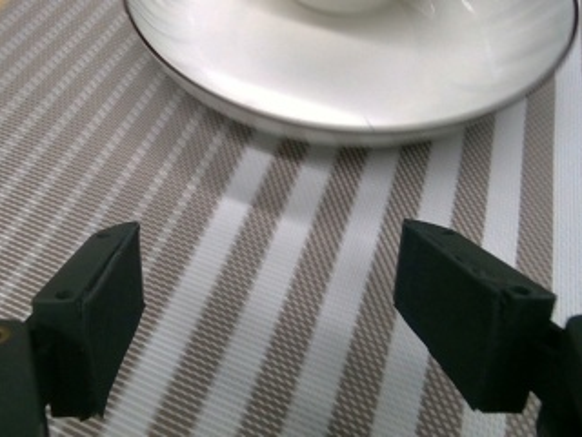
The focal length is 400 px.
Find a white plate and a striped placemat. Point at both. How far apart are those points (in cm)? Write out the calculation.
White plate: pixel (382, 77), depth ≈ 16.6 cm
Striped placemat: pixel (44, 142), depth ≈ 15.8 cm
Gap in the image plane ≈ 14.2 cm
Depth gap = 16.6 - 15.8 = 0.8 cm
Straight-line distance = sqrt(gap in the image plane^2 + depth gap^2) = sqrt(14.2^2 + 0.8^2) = 14.2 cm
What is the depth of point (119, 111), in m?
0.166
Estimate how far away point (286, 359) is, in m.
0.117
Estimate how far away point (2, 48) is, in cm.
18.7
